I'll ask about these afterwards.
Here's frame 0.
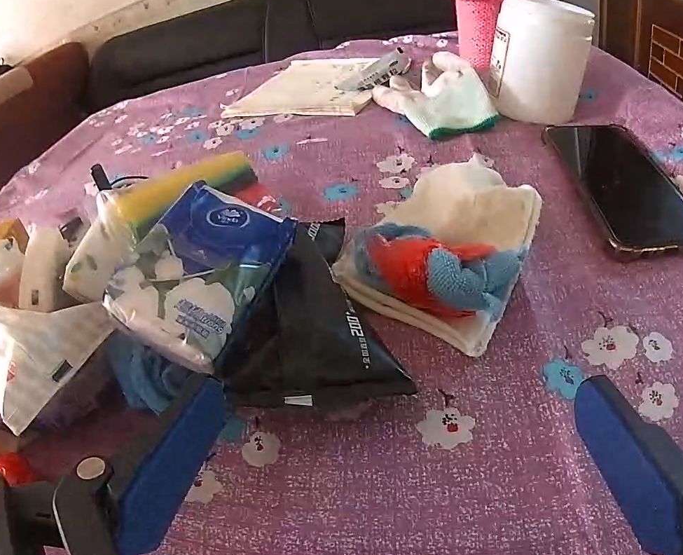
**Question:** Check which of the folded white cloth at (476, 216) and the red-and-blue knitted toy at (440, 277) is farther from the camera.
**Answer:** the folded white cloth

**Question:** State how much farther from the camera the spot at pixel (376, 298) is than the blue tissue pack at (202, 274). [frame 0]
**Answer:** roughly 4.9 centimetres

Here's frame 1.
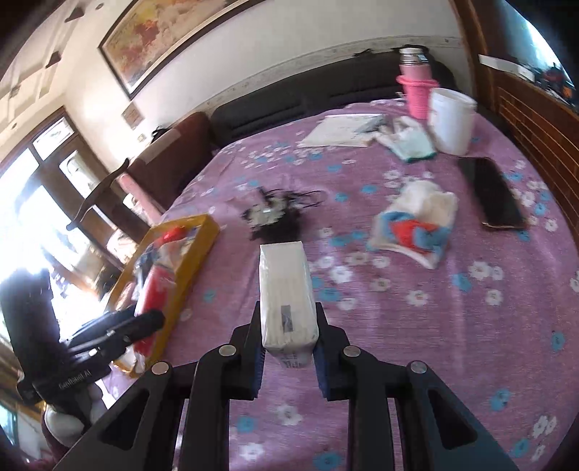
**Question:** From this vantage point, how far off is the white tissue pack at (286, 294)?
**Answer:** roughly 10.2 centimetres

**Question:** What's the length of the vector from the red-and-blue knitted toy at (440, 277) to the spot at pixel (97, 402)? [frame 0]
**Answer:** roughly 17.5 centimetres

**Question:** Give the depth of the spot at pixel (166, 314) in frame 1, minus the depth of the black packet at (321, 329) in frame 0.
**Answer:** 13.0 centimetres

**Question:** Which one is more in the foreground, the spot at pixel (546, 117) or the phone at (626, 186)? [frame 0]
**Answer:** the phone at (626, 186)

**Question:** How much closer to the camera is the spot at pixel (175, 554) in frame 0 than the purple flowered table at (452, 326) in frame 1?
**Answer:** 2.3 centimetres

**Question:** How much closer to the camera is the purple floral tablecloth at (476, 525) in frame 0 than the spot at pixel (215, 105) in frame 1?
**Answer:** 151.2 centimetres

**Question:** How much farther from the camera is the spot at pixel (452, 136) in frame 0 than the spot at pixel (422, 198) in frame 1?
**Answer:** 9.5 centimetres

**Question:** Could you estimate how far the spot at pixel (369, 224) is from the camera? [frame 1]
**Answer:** roughly 28.0 centimetres

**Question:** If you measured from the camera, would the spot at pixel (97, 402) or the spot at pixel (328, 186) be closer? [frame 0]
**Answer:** the spot at pixel (97, 402)

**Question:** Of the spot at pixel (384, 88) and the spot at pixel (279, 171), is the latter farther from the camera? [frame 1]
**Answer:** nope

